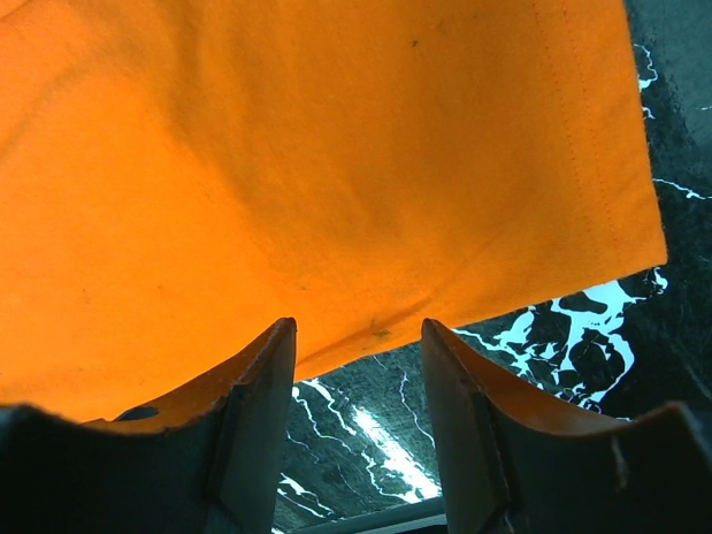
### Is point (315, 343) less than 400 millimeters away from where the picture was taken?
yes

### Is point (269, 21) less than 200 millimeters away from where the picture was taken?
yes

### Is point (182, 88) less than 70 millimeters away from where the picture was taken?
no

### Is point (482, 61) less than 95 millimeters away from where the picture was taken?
no

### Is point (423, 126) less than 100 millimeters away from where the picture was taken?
no

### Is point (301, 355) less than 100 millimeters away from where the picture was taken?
no

